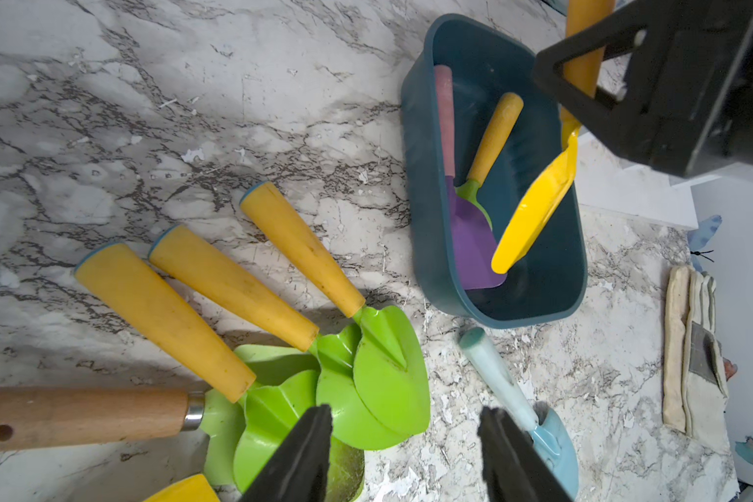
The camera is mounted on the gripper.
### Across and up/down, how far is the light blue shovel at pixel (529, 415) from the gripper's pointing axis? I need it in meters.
The in-plane displacement from the gripper axis to the light blue shovel at pixel (529, 415) amounts to 0.114 meters to the right and 0.183 meters down.

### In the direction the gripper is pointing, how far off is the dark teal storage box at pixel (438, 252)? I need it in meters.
Roughly 0.144 meters.

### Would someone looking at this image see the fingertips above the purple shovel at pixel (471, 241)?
No.

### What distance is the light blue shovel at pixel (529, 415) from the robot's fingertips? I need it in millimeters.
The fingertips are 255 millimeters from the light blue shovel at pixel (529, 415).

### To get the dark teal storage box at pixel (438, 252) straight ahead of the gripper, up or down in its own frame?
In the gripper's frame, pointing straight at the dark teal storage box at pixel (438, 252) requires the gripper to move down.

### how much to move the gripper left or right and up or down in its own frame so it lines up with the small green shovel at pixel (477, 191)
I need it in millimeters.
The sideways and vertical offset from the gripper's axis to the small green shovel at pixel (477, 191) is 76 millimeters to the right and 27 millimeters down.

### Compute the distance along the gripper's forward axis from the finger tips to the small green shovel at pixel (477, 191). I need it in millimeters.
260 millimeters or so.

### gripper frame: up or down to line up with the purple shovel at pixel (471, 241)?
In the tool frame, pointing straight at the purple shovel at pixel (471, 241) requires the gripper to move down.

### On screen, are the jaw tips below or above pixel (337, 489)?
The jaw tips appear above pixel (337, 489) in the photo.

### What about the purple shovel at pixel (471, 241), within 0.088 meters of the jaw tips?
No

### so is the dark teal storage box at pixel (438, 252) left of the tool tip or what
No

